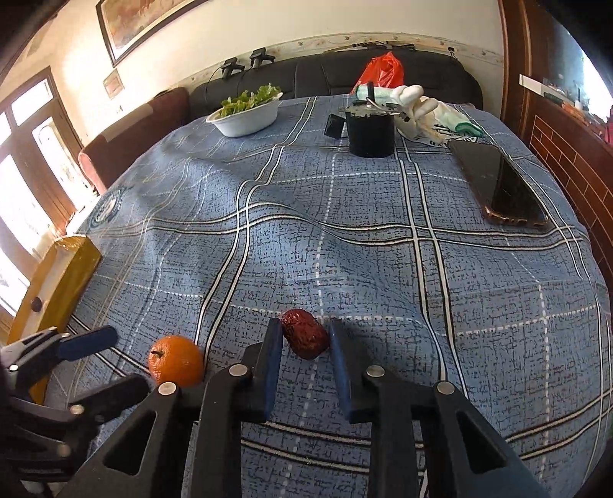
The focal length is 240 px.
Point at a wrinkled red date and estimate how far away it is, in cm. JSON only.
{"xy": [307, 338], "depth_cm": 11.7}
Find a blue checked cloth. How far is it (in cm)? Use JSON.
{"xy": [218, 234], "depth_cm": 21.1}
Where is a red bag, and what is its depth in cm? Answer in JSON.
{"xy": [384, 69], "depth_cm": 58.3}
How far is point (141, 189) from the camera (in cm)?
33.6
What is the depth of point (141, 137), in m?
1.092
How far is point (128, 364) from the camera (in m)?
0.142
